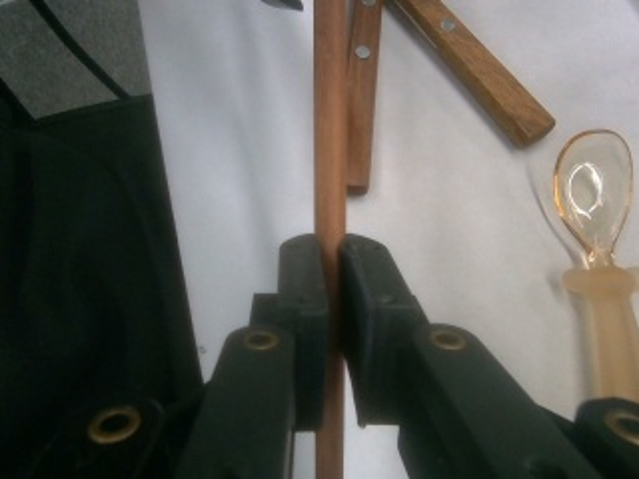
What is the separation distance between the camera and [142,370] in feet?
0.676

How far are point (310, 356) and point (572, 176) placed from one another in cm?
15.5

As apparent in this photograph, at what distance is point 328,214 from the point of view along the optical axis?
0.088m

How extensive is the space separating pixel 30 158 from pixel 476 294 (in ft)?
0.797

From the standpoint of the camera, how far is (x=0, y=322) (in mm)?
173

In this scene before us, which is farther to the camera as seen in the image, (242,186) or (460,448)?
(242,186)

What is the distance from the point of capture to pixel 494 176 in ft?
0.587

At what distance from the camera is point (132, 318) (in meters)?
0.210

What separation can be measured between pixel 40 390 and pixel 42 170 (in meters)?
0.125

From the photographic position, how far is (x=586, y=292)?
6.23 inches

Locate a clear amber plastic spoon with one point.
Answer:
(592, 188)

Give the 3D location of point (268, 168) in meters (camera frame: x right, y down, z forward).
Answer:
(-0.022, -0.030, 0.183)

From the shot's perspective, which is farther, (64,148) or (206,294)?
(64,148)

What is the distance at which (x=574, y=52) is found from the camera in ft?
0.638

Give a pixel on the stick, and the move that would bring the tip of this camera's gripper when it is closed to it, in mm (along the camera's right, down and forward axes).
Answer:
(328,120), offset (0, -31, -23)

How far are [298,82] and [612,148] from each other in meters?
0.132

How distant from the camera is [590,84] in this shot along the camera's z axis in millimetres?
190

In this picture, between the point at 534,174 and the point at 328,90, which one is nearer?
the point at 328,90

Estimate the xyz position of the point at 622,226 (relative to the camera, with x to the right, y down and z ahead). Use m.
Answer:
(0.114, -0.005, 0.172)
